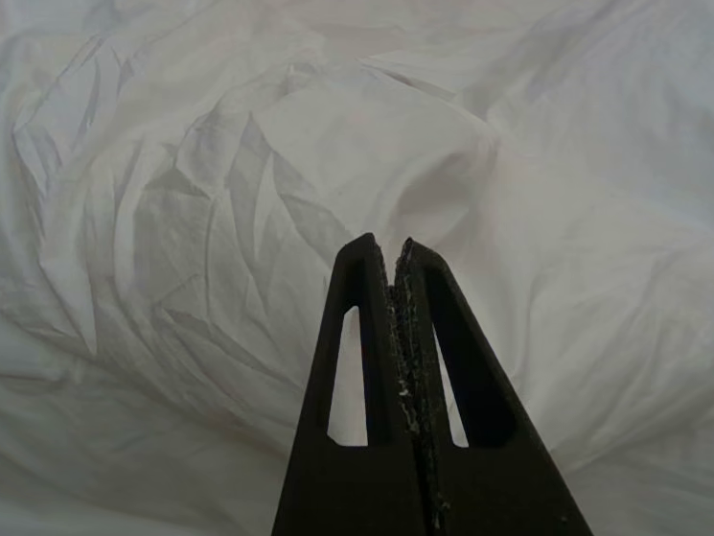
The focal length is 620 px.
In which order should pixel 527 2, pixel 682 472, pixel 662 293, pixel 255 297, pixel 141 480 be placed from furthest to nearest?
pixel 527 2 > pixel 141 480 > pixel 682 472 > pixel 662 293 > pixel 255 297

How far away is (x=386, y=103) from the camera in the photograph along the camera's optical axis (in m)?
0.319

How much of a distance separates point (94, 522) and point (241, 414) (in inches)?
13.46

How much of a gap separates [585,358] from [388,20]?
2.018 feet

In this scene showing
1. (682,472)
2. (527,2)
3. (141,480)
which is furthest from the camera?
(527,2)

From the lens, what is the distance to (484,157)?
29.4 cm

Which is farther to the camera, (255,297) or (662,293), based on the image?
(662,293)

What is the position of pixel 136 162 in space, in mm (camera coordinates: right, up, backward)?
(-136, 64, -383)

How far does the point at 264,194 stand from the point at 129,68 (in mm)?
234

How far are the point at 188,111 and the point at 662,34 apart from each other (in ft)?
1.038

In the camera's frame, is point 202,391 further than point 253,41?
No

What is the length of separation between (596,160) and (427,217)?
0.160 m

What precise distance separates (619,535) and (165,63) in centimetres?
47.4

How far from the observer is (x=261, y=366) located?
25.8 cm

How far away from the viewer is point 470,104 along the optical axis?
45.3cm

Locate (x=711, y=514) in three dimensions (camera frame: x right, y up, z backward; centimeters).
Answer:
(24.6, -17.1, -42.8)

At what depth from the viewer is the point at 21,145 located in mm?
404

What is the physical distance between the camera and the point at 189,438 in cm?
44.1

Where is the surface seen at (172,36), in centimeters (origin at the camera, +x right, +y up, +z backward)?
(-14.3, 17.6, -47.9)

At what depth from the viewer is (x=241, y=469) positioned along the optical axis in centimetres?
44.9

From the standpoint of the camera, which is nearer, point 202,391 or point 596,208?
point 202,391

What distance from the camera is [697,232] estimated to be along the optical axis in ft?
1.182

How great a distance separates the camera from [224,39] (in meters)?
0.487
